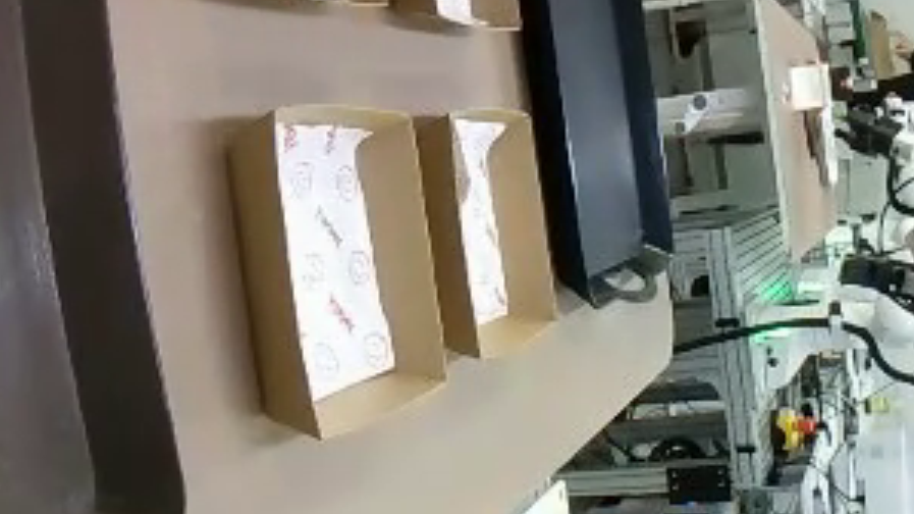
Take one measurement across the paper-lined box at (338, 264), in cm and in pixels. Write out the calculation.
Real size ≈ 15.7 cm
Opposite edges: (318, 107), (359, 426)
Size in pixels = √((359 − 318)² + (426 − 107)²) = 322 px
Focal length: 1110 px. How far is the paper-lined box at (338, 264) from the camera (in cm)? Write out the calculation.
Distance = focal length × real size ÷ size in pixels = 1110 × 15.7 ÷ 322 = 54.1 cm
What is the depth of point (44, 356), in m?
0.345
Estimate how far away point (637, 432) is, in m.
2.795
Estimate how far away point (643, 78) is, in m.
1.065
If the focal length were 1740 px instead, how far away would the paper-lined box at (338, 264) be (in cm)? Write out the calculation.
Distance = focal length × real size ÷ size in pixels = 1740 × 15.7 ÷ 322 = 84.8 cm
